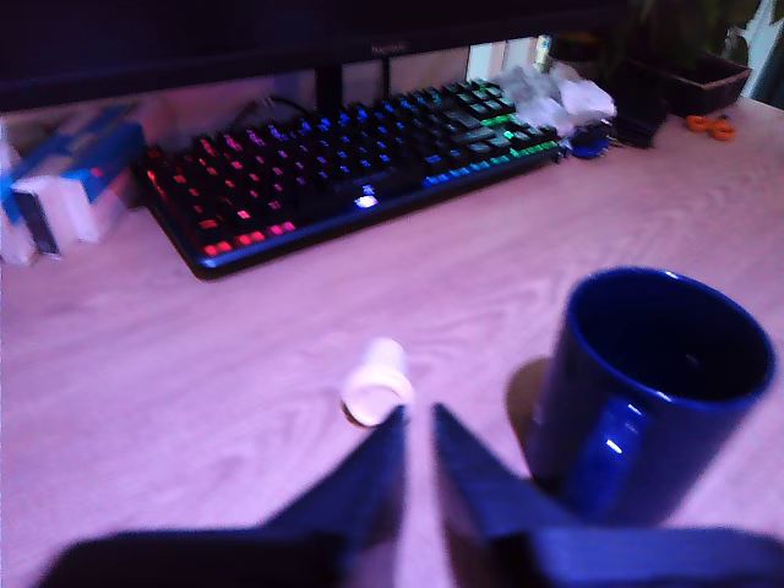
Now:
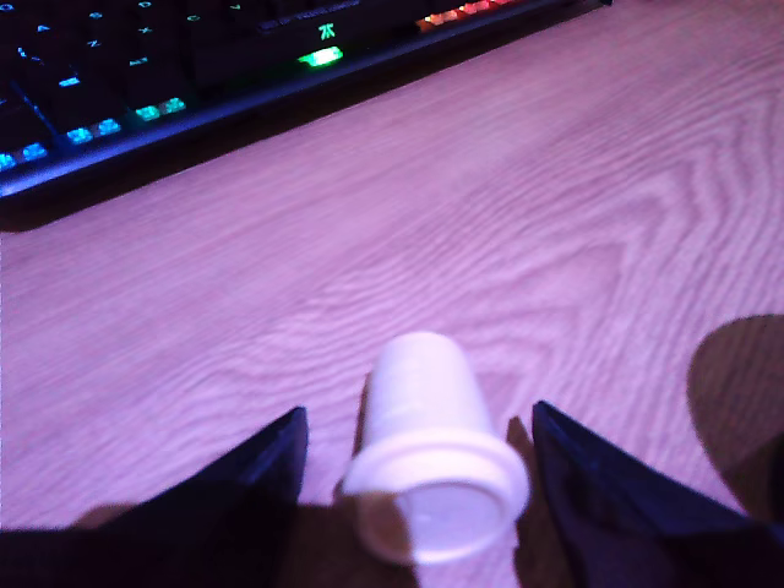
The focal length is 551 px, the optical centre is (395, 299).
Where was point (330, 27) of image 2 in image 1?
[368, 186]
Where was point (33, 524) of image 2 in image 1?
[225, 398]
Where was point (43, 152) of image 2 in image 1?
[227, 245]
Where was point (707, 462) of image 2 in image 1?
[507, 410]
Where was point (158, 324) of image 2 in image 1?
[274, 329]
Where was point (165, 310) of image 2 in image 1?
[277, 323]
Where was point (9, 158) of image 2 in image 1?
[212, 247]
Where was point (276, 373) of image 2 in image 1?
[324, 354]
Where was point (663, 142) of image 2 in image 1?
[553, 259]
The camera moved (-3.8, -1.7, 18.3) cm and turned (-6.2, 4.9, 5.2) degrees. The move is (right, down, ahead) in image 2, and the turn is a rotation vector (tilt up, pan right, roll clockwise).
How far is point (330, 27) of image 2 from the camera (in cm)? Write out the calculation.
Match in image 1: (368, 186)
Lens distortion: small
Corrected for the turn = (368, 186) rotated by (6.2, -4.9, -5.2) degrees = (306, 126)
Parallax in y = 126 − 27 = 99 px
Pixels from centre = 126 − 299 = -173 px
Depth = (focal length × move down − pixels from centre × move ahead) ÷ parallax = (551 × (-1.7) − (-173) × 18.3) ÷ 99 = (-936.7 − (-3165.9)) ÷ 99 = 2229.2 ÷ 99 = 22.5 cm
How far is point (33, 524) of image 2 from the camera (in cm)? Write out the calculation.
Match in image 1: (225, 398)
Lens distortion: small
Corrected for the turn = (225, 398) rotated by (6.2, -4.9, -5.2) degrees = (182, 357)
Parallax in y = 357 − 524 = -167 px
Pixels from centre = 357 − 299 = 58 px
Depth = (focal length × move down − pixels from centre × move ahead) ÷ parallax = (551 × (-1.7) − 58 × 18.3) ÷ (-167) = (-936.7 − 1061.4) ÷ (-167) = -1998.1 ÷ (-167) = 12.0 cm
